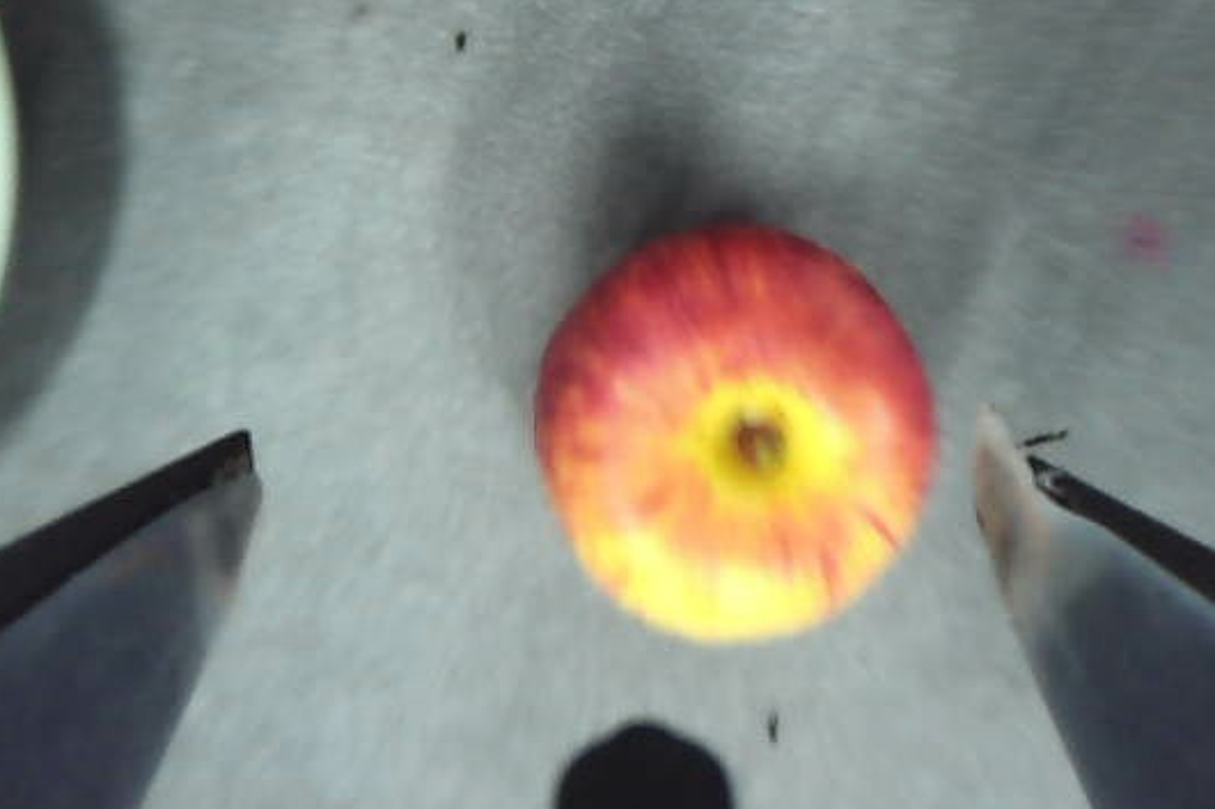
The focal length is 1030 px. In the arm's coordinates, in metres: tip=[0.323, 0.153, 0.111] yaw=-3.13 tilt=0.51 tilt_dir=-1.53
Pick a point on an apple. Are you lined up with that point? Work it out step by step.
Apple: pixel (734, 425)
Spot straight below the gripper: (629, 451)
Gap right in the image ≈ 0.018 m
Gap up in the image ≈ 0.005 m
Image right, in the arm's axes = (cos(yaw), sin(yaw)) = (cos(-3.13), sin(-3.13)) = (-1.000, -0.012)
Image up, in the arm's axes = (-sin(yaw), cos(yaw)) = (0.012, -1.000)
Move = gap right × image right + gap up × image up = 0.018 × (-1.000, -0.012) + 0.005 × (0.012, -1.000) = (-0.018, -0.005) m
Goal = tip + move = (0.323, 0.153) + (-0.018, -0.005) = (0.305, 0.148) m
Distance to move = √((-0.018)² + (-0.005)²) = 0.019 m
Lined up (within 0.02 m)? 0.019 < 0.02, so yes
